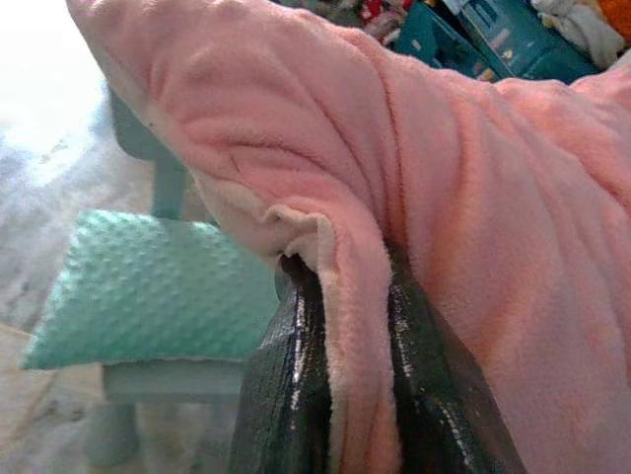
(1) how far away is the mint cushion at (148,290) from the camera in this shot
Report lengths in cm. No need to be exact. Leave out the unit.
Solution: 49
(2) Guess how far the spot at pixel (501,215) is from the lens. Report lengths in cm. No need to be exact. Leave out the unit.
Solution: 10
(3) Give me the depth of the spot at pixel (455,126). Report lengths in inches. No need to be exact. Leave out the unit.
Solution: 4
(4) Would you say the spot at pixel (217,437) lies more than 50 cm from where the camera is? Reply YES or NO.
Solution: YES
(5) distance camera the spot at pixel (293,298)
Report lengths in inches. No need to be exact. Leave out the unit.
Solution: 3
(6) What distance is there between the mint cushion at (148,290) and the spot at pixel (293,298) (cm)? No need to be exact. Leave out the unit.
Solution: 47
